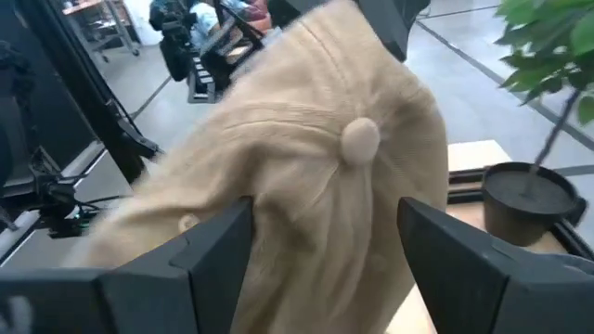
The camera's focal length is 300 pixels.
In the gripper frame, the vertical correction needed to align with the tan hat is 2.7 cm up.
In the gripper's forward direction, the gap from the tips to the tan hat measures 0.6 cm.
